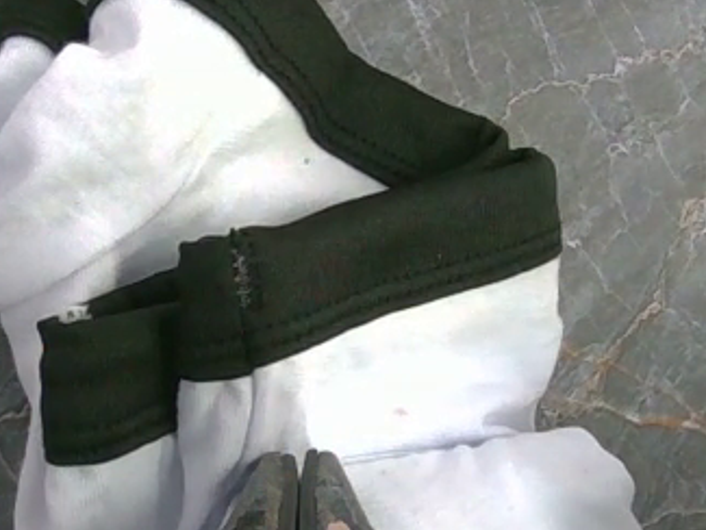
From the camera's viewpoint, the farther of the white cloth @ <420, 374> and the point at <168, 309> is the white cloth @ <420, 374>.
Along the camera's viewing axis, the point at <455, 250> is 0.16m out.
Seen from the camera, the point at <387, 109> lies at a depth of 0.17m.
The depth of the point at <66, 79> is 0.13m.
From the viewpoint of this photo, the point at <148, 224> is 0.14m away.
